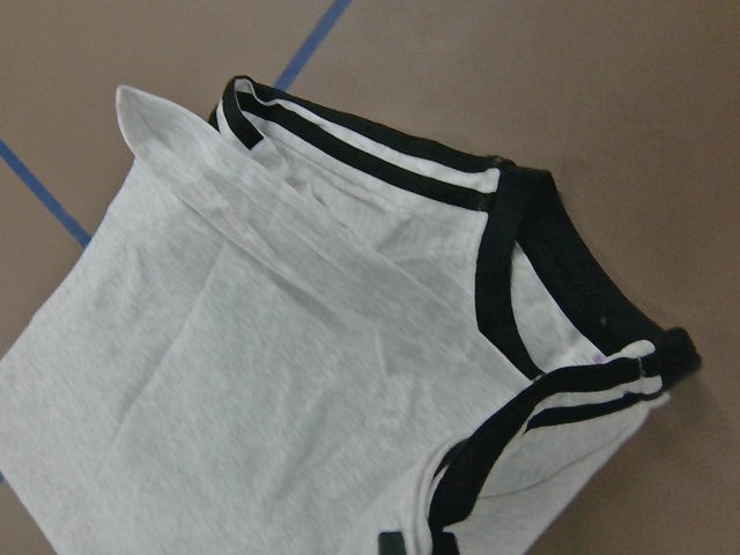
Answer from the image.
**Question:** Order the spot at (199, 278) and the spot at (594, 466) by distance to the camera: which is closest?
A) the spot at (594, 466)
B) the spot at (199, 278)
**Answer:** A) the spot at (594, 466)

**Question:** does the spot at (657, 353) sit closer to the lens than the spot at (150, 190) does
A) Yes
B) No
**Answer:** A) Yes

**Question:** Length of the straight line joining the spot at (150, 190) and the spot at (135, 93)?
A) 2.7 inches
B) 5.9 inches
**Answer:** A) 2.7 inches

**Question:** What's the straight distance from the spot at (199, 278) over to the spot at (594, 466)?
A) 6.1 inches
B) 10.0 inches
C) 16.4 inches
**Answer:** B) 10.0 inches

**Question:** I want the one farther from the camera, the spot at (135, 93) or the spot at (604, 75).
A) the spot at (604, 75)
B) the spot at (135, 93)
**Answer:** B) the spot at (135, 93)

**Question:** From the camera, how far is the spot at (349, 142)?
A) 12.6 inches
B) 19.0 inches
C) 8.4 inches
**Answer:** A) 12.6 inches

